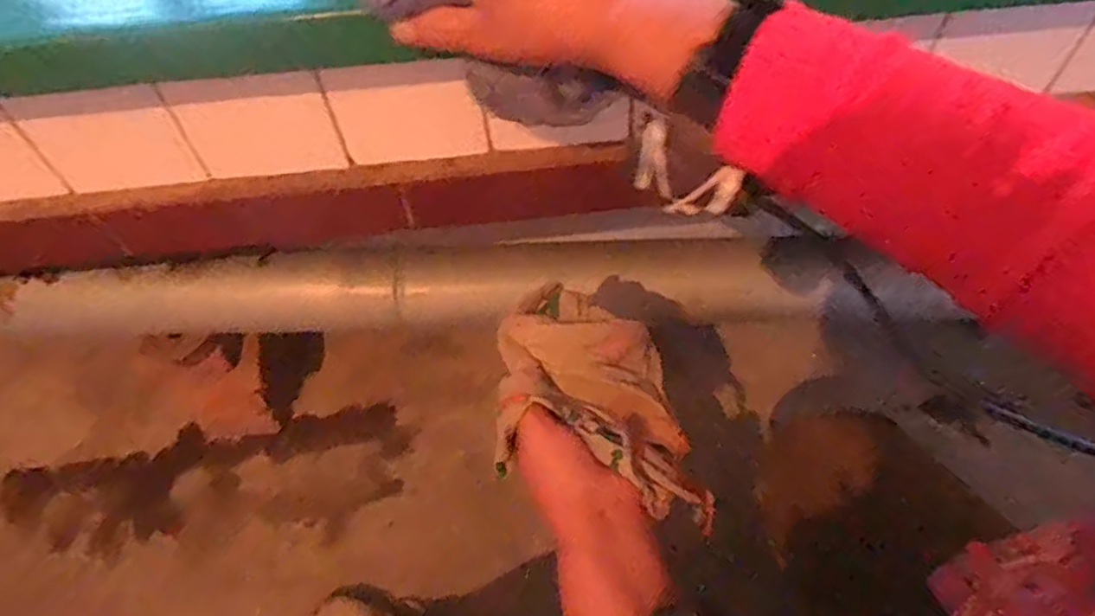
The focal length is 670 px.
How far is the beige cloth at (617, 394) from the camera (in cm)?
43.8
